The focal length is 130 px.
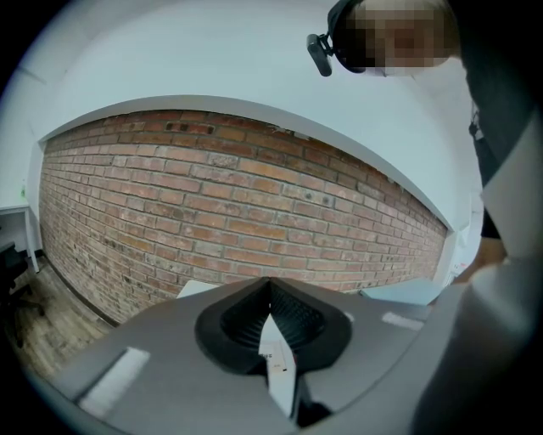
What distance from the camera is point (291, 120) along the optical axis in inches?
14.44

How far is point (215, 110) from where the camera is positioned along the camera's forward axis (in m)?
0.360

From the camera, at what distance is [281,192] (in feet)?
1.624

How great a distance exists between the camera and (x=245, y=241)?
0.493 m

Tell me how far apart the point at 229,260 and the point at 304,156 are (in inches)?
20.58

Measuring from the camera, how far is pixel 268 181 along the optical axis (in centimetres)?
48.2

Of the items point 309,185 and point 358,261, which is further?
point 358,261

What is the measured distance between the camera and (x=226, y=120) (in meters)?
0.426

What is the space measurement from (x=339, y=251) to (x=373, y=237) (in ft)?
0.824

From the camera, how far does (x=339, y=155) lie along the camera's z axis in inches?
20.30

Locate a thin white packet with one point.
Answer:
[277, 367]

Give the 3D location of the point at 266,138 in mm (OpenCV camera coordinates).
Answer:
(-15, -311, 461)

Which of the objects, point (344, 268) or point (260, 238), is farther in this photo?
point (344, 268)

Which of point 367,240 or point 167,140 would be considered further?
point 367,240

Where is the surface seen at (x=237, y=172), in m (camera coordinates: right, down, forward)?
(-0.124, -0.165, 0.463)

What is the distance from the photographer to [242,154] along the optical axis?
1.492ft

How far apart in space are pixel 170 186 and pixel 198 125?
27.0cm

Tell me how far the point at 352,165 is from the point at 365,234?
367 millimetres
